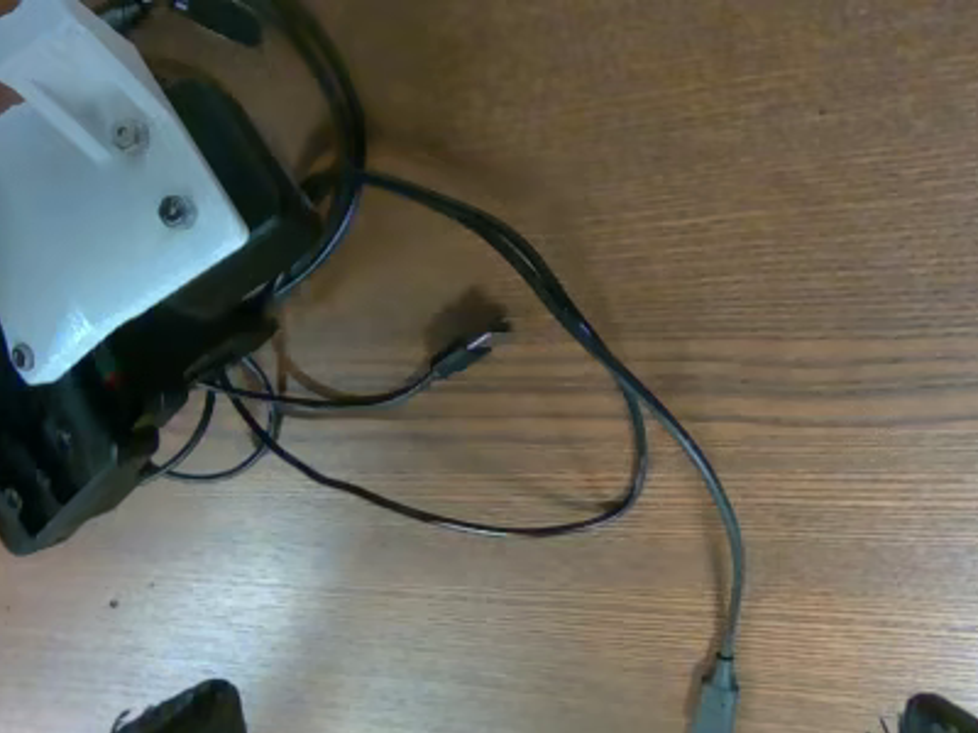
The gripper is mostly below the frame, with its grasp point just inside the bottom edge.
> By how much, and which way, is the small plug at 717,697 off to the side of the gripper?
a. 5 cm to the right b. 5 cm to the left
a.
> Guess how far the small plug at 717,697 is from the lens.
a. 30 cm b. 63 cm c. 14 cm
a.
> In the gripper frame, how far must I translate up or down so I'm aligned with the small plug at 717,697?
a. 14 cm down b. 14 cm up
a.
